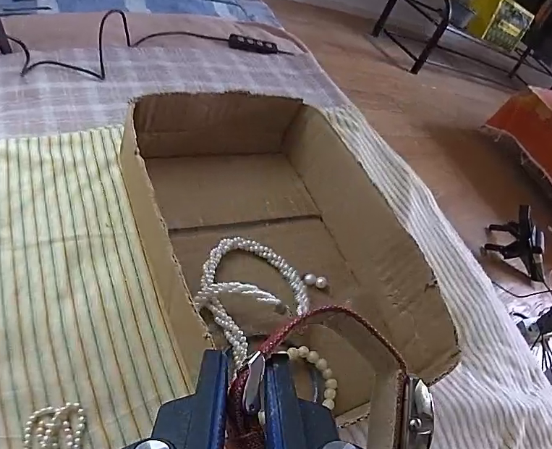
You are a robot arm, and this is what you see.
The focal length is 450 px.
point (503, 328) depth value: 15.5 in
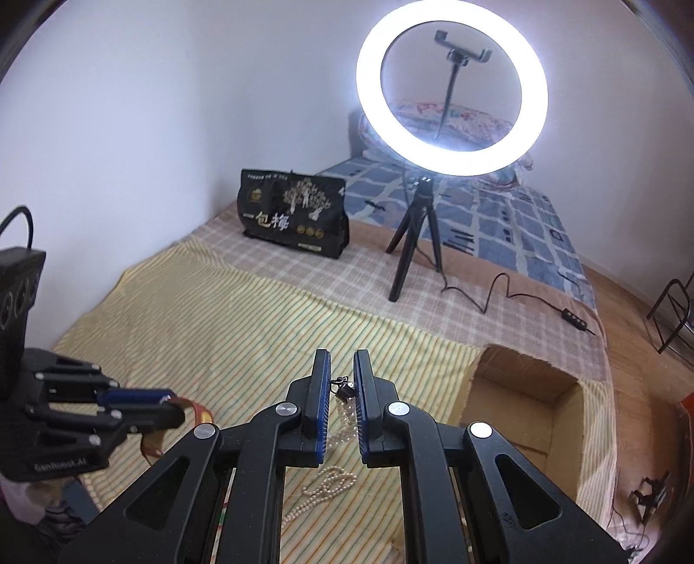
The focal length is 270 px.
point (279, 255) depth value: 19.8 in
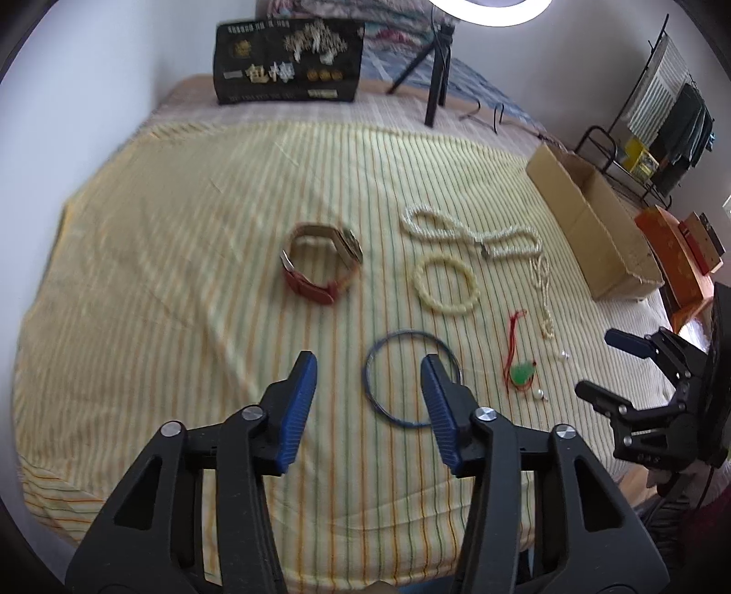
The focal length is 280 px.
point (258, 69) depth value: 12.1 in
